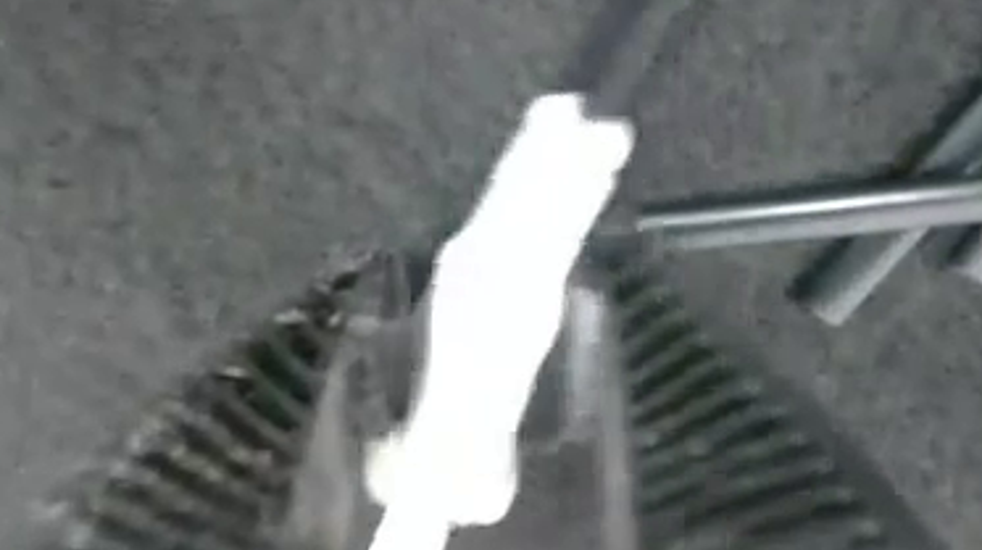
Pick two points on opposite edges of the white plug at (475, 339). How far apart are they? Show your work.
Real size ≈ 1.2 cm
Edge pixels: (426, 322), (540, 362)
Size in the image = sqrt((540 - 426)^2 + (362 - 322)^2) = 121 px
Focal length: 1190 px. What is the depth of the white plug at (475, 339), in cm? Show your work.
Distance = focal length * real size / size in the image = 1190 * 1.2 / 121 = 11.8 cm
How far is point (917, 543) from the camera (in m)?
0.086
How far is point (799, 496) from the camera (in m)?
0.091
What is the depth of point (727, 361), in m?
0.105
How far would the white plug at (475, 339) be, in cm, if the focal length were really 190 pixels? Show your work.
Distance = focal length * real size / size in the image = 190 * 1.2 / 121 = 1.9 cm
